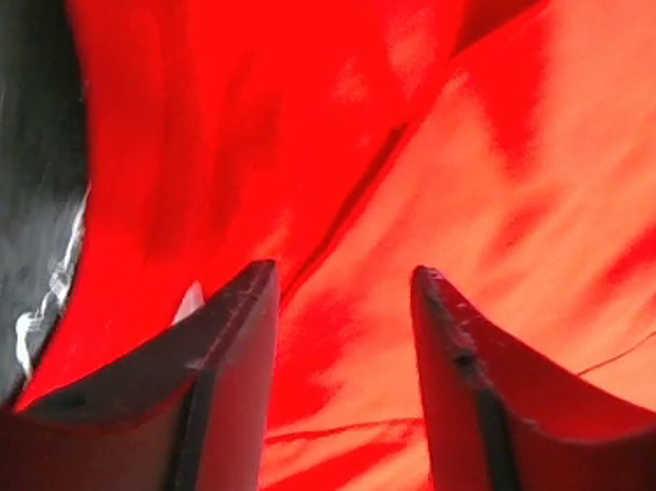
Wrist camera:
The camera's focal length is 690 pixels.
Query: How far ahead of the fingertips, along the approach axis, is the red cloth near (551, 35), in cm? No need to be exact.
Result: 5 centimetres ahead.
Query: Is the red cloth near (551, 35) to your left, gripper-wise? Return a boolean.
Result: false
